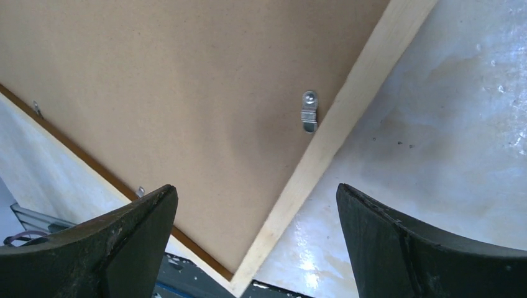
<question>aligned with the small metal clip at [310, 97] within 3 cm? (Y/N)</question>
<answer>N</answer>
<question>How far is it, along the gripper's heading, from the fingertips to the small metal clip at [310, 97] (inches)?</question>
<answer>1.5</answer>
